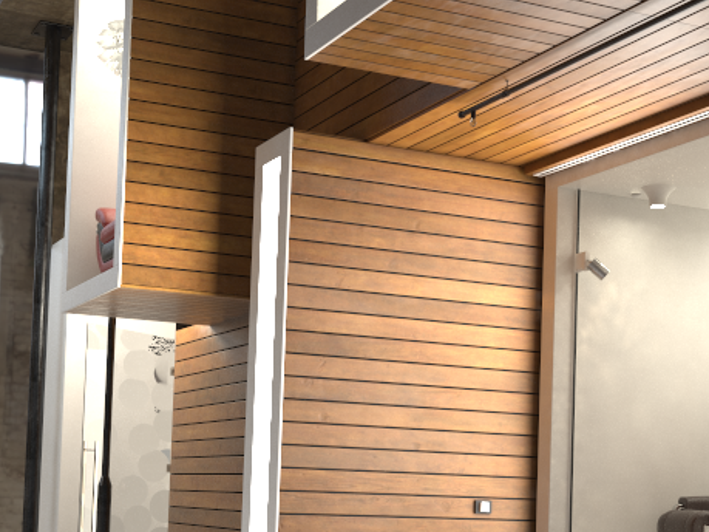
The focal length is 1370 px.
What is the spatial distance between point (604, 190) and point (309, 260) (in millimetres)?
2015

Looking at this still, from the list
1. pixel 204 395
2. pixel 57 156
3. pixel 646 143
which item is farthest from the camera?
pixel 57 156

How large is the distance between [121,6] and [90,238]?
70.6 inches

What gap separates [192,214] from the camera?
9.10 m

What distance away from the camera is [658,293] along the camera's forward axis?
8.95 m

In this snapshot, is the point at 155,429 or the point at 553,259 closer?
the point at 553,259

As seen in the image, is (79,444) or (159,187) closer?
(159,187)

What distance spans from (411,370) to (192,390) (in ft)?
10.5

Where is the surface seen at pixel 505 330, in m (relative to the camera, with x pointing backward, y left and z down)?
(-8.63, -0.95, 0.41)

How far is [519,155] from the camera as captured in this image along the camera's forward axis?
8.59 metres

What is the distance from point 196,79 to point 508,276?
2457 mm

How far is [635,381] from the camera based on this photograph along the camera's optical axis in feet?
28.8

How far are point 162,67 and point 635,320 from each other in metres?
3.49

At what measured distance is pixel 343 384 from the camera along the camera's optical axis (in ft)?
26.6

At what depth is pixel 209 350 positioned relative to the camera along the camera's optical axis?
1067cm

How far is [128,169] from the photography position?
896cm

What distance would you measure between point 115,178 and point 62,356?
2.53 meters

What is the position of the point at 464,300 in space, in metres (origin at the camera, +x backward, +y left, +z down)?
(-8.53, -0.68, 0.22)

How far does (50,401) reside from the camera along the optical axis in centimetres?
1264

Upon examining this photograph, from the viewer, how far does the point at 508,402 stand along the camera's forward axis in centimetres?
857

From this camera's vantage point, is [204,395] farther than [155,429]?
No

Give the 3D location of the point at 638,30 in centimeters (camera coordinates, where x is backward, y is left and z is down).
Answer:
(-608, -123, -101)

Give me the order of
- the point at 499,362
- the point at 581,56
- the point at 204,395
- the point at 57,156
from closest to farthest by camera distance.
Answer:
the point at 581,56, the point at 499,362, the point at 204,395, the point at 57,156
